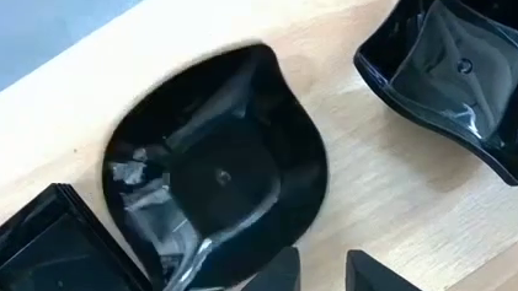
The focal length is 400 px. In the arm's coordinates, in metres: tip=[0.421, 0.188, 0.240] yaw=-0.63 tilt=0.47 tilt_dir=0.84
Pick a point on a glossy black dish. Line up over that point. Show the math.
Glossy black dish: at (214, 171)
Spot straight below the gripper: (307, 261)
Error right in the image ~ -0.040 m
Error up in the image ~ 0.039 m
Image right, in the arm's axes = (cos(yaw), sin(yaw)) = (cos(-0.63), sin(-0.63)) = (0.808, -0.589)
Image up, in the arm's axes = (-sin(yaw), cos(yaw)) = (0.589, 0.808)
Move = error right * image right + error up * image up = -0.040 * (0.808, -0.589) + 0.039 * (0.589, 0.808) = (-0.009, 0.055) m
New position = tip + move = (0.421, 0.188) + (-0.009, 0.055) = (0.412, 0.243) m
Distance to move = sqrt((-0.009)**2 + 0.055**2) = 0.056 m
Lined up before the move (within 0.02 m)? 0.056 >= 0.02, so no
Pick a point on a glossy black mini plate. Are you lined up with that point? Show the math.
Glossy black mini plate: at (48, 285)
Spot straight below the gripper: (307, 261)
Error right in the image ~ -0.110 m
Error up in the image ~ -0.009 m
Image right, in the arm's axes = (cos(yaw), sin(yaw)) = (cos(-0.63), sin(-0.63)) = (0.808, -0.589)
Image up, in the arm's axes = (-sin(yaw), cos(yaw)) = (0.589, 0.808)
Move = error right * image right + error up * image up = -0.110 * (0.808, -0.589) + (-0.009) * (0.589, 0.808) = (-0.094, 0.058) m
New position = tip + move = (0.421, 0.188) + (-0.094, 0.058) = (0.327, 0.246) m
Distance to move = sqrt((-0.094)**2 + 0.058**2) = 0.110 m
Lined up (within 0.02 m)? 0.110 >= 0.02, so no
